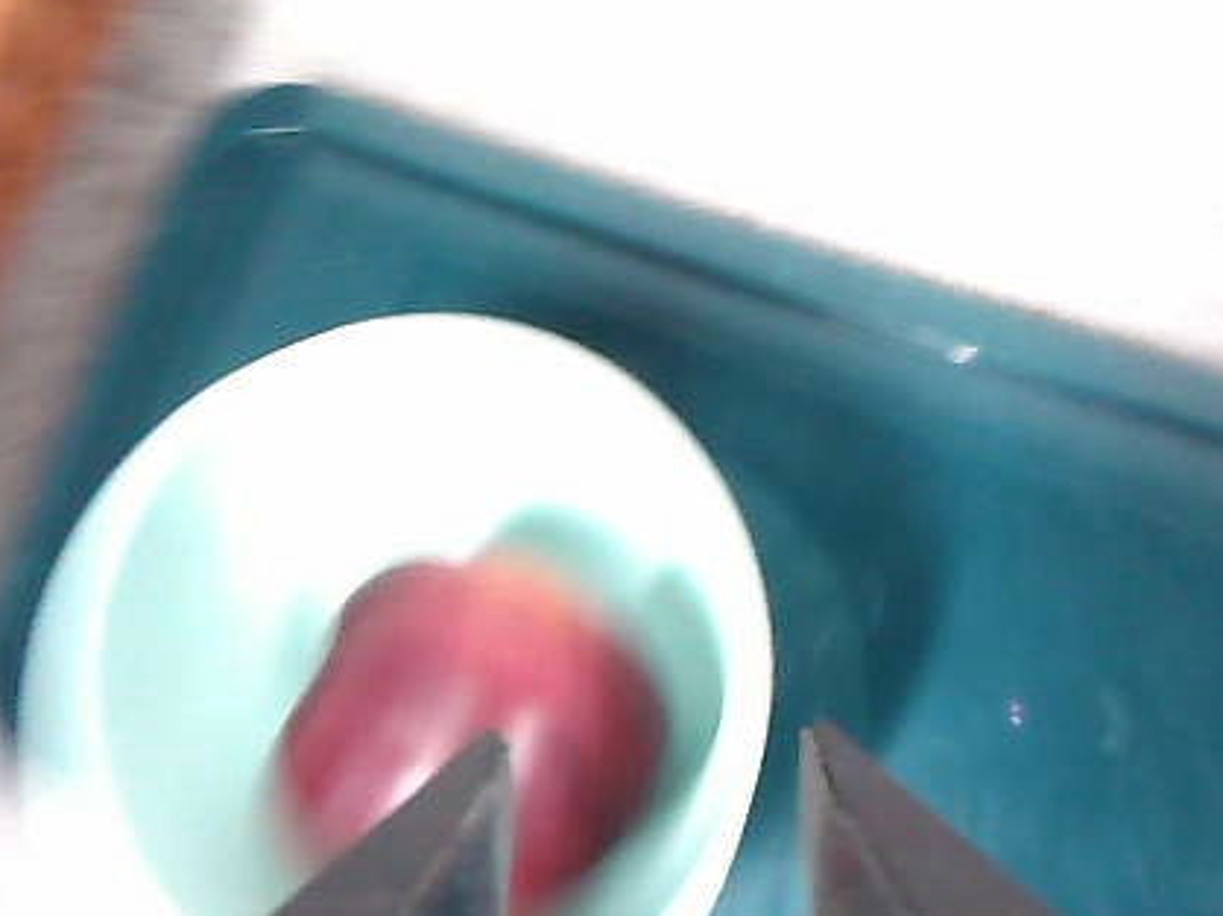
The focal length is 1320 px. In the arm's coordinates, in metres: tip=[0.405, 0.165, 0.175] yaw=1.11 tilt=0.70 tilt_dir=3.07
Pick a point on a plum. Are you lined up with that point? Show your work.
Plum: pixel (446, 654)
Where the gripper would land, going straight down: (864, 799)
Error right in the image ≈ -0.060 m
Error up in the image ≈ 0.022 m
Image right, in the arm's axes = (cos(yaw), sin(yaw)) = (cos(1.11), sin(1.11)) = (0.445, 0.896)
Image up, in the arm's axes = (-sin(yaw), cos(yaw)) = (-0.896, 0.445)
Move = error right × image right + error up × image up = -0.060 × (0.445, 0.896) + 0.022 × (-0.896, 0.445) = (-0.046, -0.044) m
Target = tip + move = (0.405, 0.165) + (-0.046, -0.044) = (0.359, 0.121) m
Length of the move = √((-0.046)² + (-0.044)²) = 0.064 m
Lined up (within 0.02 m)? 0.064 ≥ 0.02, so no
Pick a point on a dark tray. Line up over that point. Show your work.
Dark tray: pixel (1116, 592)
Where the gripper would land, going straight down: (864, 799)
Error right in the image ≈ 0.048 m
Error up in the image ≈ 0.037 m
Image right, in the arm's axes = (cos(yaw), sin(yaw)) = (cos(1.11), sin(1.11)) = (0.445, 0.896)
Image up, in the arm's axes = (-sin(yaw), cos(yaw)) = (-0.896, 0.445)
Move = error right × image right + error up × image up = 0.048 × (0.445, 0.896) + 0.037 × (-0.896, 0.445) = (-0.012, 0.059) m
Target = tip + move = (0.405, 0.165) + (-0.012, 0.059) = (0.393, 0.224) m
Length of the move = √((-0.012)² + 0.059²) = 0.060 m
Lined up to begin with (within 0.02 m)? 0.060 ≥ 0.02, so no
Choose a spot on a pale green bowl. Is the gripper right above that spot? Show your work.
Pale green bowl: pixel (387, 440)
Where the gripper would land, going straight down: (864, 799)
Error right in the image ≈ -0.084 m
Error up in the image ≈ 0.066 m
Image right, in the arm's axes = (cos(yaw), sin(yaw)) = (cos(1.11), sin(1.11)) = (0.445, 0.896)
Image up, in the arm's axes = (-sin(yaw), cos(yaw)) = (-0.896, 0.445)
Move = error right × image right + error up × image up = -0.084 × (0.445, 0.896) + 0.066 × (-0.896, 0.445) = (-0.097, -0.046) m
Target = tip + move = (0.405, 0.165) + (-0.097, -0.046) = (0.308, 0.119) m
Length of the move = √((-0.097)² + (-0.046)²) = 0.107 m
Lined up (within 0.02 m)? 0.107 ≥ 0.02, so no
